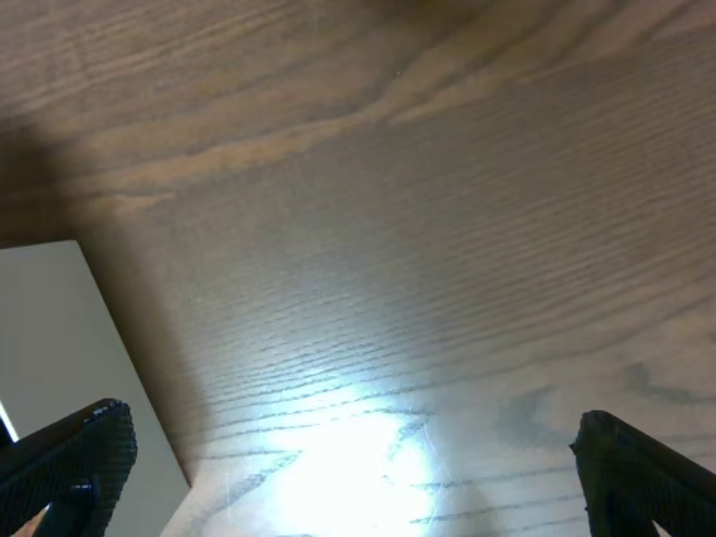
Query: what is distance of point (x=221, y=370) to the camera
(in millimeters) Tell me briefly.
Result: From the lens, point (x=221, y=370) is about 315 mm away.
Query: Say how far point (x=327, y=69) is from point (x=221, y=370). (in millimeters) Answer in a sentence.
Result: A string stretched from point (x=327, y=69) to point (x=221, y=370) would measure 200 mm.
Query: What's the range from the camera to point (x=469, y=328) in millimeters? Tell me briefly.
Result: Point (x=469, y=328) lies at roughly 301 mm from the camera.
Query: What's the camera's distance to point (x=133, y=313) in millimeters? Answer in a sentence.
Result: Relative to the camera, point (x=133, y=313) sits at a depth of 313 mm.
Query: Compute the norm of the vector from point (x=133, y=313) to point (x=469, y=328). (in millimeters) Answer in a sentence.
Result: Measured in 3D, the distance from point (x=133, y=313) to point (x=469, y=328) is 216 mm.
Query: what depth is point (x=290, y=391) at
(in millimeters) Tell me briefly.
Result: Point (x=290, y=391) sits 314 mm from the camera.
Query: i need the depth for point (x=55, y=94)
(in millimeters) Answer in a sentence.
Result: The distance from the camera to point (x=55, y=94) comes out to 296 mm.
